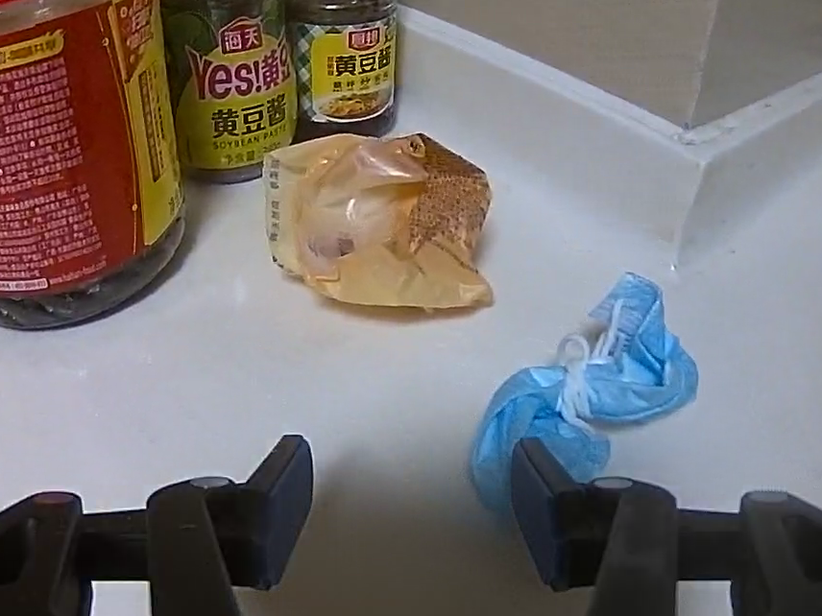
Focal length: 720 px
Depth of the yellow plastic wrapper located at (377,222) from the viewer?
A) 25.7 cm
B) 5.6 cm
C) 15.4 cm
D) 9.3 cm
A

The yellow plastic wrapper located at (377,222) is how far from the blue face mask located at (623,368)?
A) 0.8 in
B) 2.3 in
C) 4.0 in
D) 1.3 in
C

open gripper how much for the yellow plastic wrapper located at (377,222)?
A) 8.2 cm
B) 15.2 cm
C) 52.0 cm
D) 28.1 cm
A

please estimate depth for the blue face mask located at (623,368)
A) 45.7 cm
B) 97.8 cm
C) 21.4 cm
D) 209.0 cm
C

